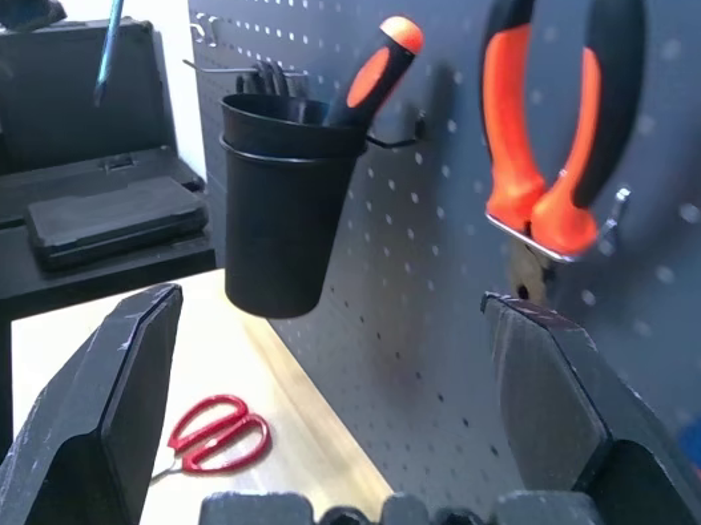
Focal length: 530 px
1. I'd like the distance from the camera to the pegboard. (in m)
0.388 m
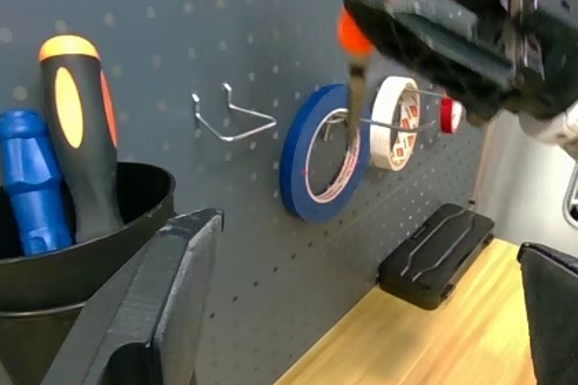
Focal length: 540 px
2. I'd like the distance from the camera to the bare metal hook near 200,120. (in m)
0.326 m
